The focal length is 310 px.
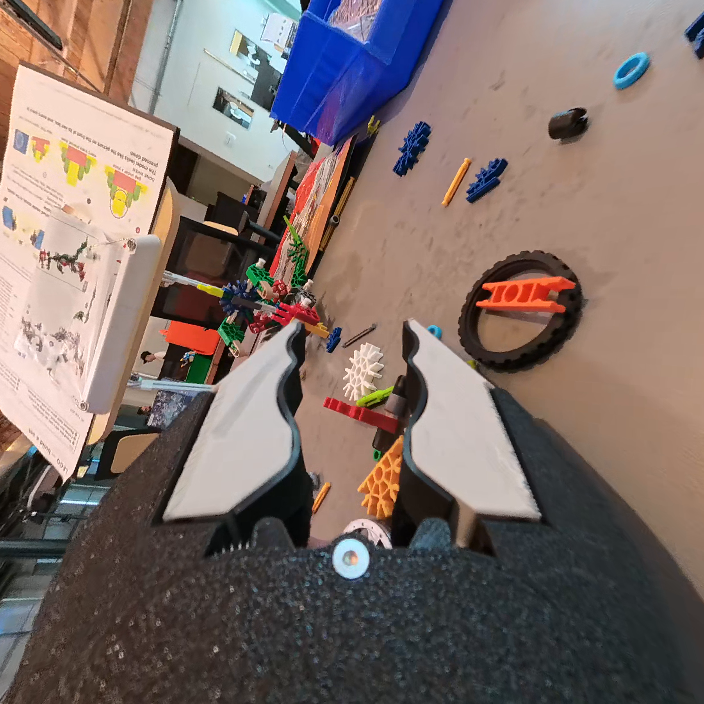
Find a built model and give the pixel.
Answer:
[266, 303]

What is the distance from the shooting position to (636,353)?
0.269 ft

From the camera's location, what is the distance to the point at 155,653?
0.042 metres

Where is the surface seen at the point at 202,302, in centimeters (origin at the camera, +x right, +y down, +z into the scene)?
(-67.6, -22.6, 144.7)

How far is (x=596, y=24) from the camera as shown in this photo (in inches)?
5.06

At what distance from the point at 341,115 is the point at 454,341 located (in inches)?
15.82

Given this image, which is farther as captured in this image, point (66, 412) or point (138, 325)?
point (66, 412)

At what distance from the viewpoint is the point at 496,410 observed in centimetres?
8.5

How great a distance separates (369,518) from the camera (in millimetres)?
151

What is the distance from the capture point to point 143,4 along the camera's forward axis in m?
4.969

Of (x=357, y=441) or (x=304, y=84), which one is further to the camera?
(x=304, y=84)

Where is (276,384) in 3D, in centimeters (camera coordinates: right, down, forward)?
(-2.2, 1.0, 9.5)

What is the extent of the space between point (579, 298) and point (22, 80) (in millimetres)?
629

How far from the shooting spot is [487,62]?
0.193 m

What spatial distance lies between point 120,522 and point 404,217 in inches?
8.78

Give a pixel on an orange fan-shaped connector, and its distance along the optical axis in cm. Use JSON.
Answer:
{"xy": [382, 483], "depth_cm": 14.0}

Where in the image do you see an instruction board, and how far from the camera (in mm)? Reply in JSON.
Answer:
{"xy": [72, 242], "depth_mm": 367}

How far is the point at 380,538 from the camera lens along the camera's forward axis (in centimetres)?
13.5

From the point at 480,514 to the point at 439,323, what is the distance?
0.106m

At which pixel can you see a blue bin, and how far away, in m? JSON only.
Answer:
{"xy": [348, 64], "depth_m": 0.296}

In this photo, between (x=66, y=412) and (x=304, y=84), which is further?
(x=66, y=412)

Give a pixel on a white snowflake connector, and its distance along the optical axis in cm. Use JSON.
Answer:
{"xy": [363, 370], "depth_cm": 19.4}

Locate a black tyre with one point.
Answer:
(520, 311)
